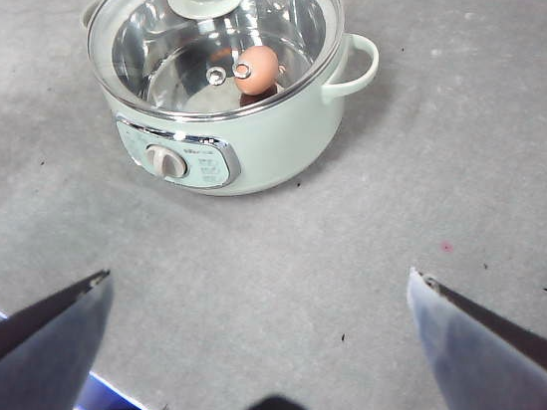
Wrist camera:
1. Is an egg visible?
Yes.
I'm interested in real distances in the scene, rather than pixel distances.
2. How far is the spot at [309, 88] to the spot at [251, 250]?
16.8 centimeters.
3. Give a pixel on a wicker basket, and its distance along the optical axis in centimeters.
Wicker basket not visible.
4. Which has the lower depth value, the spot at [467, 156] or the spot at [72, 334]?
The spot at [72, 334].
